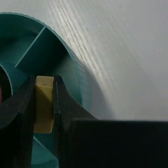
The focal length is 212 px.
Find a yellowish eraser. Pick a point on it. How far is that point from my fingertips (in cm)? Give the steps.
Where the fingertips would meet: pixel (44, 80), depth ≈ 14.9 cm
Yellowish eraser: pixel (44, 111), depth ≈ 12.7 cm
Ahead = object depth - fingertip depth = 12.7 - 14.9 = -2.2 cm
Right of the fingertips ≈ 0.1 cm
Down from the fingertips ≈ 1.6 cm
Total distance = √(ahead² + right² + down²) = √((-2.2)² + 0.1² + 1.6²) = 2.7 cm
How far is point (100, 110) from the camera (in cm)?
23.7
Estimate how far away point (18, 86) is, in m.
0.156
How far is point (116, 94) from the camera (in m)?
0.235
